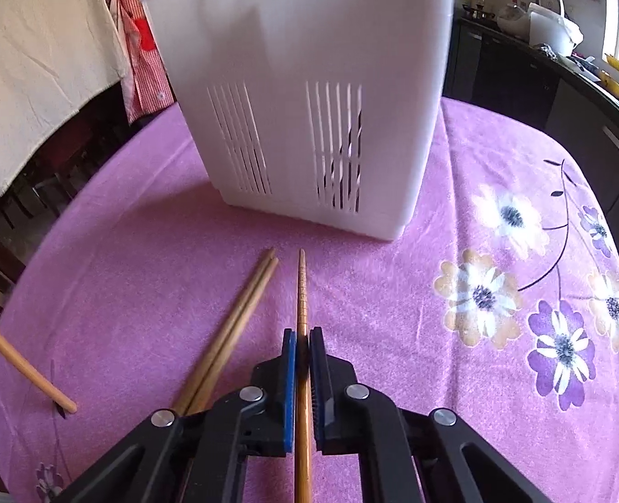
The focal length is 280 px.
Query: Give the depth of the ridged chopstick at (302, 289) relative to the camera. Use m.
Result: approximately 0.147 m
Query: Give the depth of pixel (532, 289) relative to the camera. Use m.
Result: approximately 0.139 m
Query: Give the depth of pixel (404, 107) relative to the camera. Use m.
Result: approximately 0.096 m
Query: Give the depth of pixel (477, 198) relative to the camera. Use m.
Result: approximately 0.188 m
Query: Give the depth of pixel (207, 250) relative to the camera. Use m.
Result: approximately 0.177 m
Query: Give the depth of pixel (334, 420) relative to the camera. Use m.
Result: approximately 0.067 m
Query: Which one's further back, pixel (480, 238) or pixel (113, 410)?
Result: pixel (480, 238)
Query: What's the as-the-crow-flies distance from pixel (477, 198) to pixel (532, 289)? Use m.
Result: approximately 0.082 m
